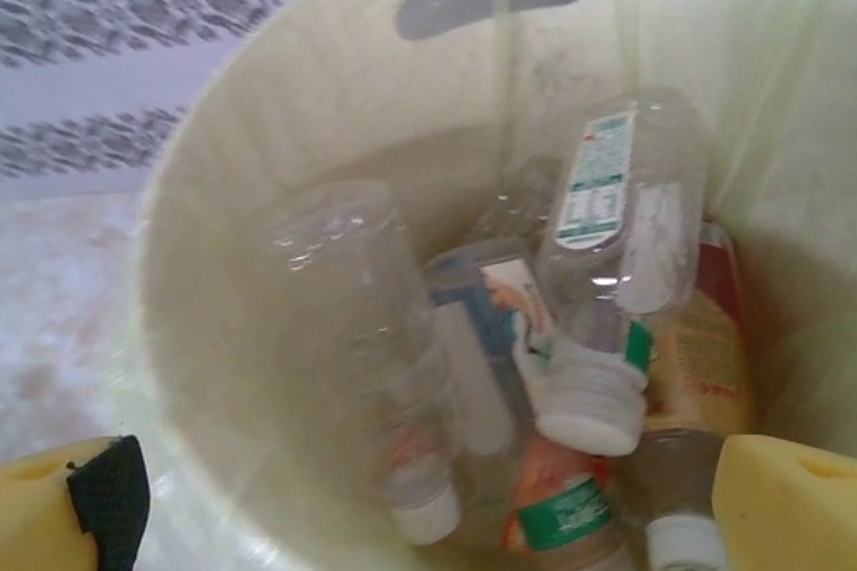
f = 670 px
Operator: Were the bottle at 621,244 moved across to the gripper's other side, would it appear right of the gripper in the image?
Robot: no
Operator: If a spotlight crossed the photo starting at the left edge, would it light the tall pale-yellow plastic bin at 818,48 after or before lighting the centre?
Robot: after
